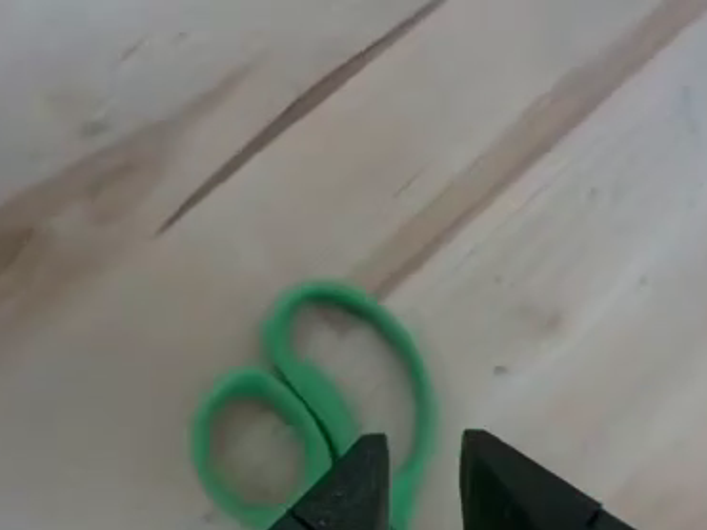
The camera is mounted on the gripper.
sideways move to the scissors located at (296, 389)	left 3 centimeters
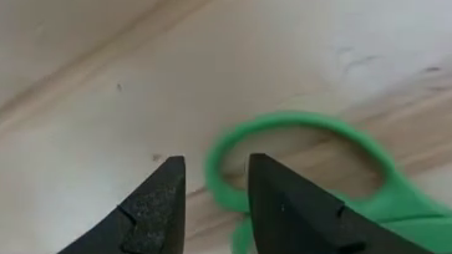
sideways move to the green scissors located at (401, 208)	right 5 centimeters
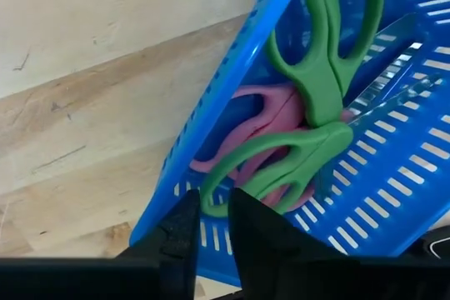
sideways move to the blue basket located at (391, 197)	right 9 centimeters
